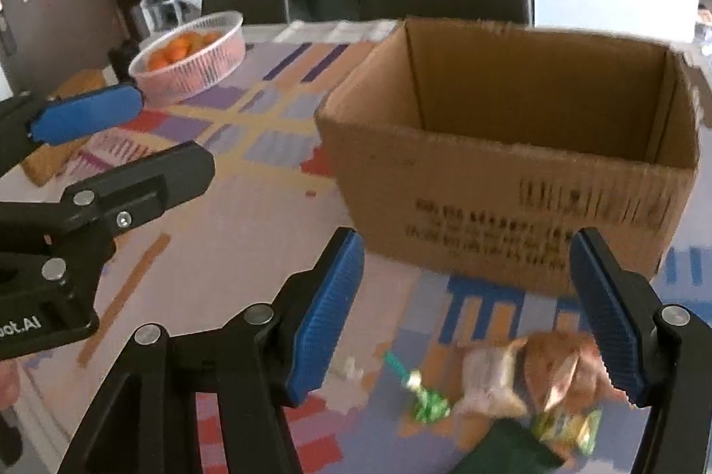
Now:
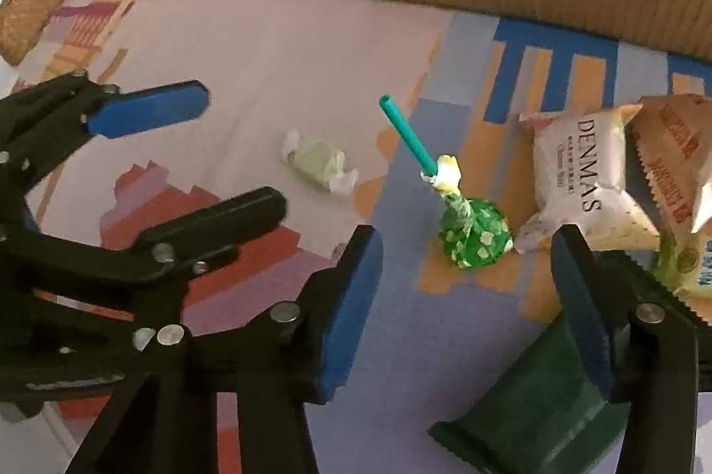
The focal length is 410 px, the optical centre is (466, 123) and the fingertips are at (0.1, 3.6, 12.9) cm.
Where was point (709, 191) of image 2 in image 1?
[556, 388]
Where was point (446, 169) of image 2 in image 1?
[413, 378]
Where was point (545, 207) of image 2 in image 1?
[465, 396]
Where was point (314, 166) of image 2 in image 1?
[338, 365]
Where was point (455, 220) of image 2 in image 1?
[419, 399]
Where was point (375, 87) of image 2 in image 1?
[371, 315]
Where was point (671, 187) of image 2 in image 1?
[538, 386]
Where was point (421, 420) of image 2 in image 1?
out of view
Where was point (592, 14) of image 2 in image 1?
[506, 277]
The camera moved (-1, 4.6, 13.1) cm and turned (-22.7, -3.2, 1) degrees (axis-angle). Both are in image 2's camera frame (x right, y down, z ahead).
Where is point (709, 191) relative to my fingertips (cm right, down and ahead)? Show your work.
In image 1: (556, 388)
Lens distortion: significant, but it mostly cancels in the depth
Without the rotation = (556, 388) rotated by (22.7, 3.2, -1) degrees = (568, 197)
Shift in x = 568 - 709 = -141 px
Pixels from centre = 568 - 466 = 102 px
Depth = (focal length * move right - pixels from centre * move ahead) / shift = (410 * (-1) - 102 * 13.1) / (-141) = (-410 - 1336.2) / (-141) = -1746.2 / (-141) = 12.4 cm
Right of the camera: about 8.5 cm
Down from the camera: about 2.4 cm
Offset = (right, down, depth) - fingertips = (8.5, 2.4, 12.4) - (0.1, 3.6, 12.9) = (8.4, -1.2, -0.5) cm
Between the fingers? no
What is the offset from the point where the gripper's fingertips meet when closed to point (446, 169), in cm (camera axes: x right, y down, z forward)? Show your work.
In image 1: (413, 378)
Lens distortion: too large to triangulate
Estimated depth: about 11.8 cm
Right of the camera = (x - centre x) * depth / focal length = (446 - 466) * 11.8 / 410 = -0.6 cm
Down from the camera = (y - centre y) * depth / focal length = (169 - 123) * 11.8 / 410 = 1.3 cm
Offset = (right, down, depth) - fingertips = (-0.6, 1.3, 11.8) - (0.1, 3.6, 12.9) = (-0.7, -2.3, -1.1) cm
Between the fingers? no
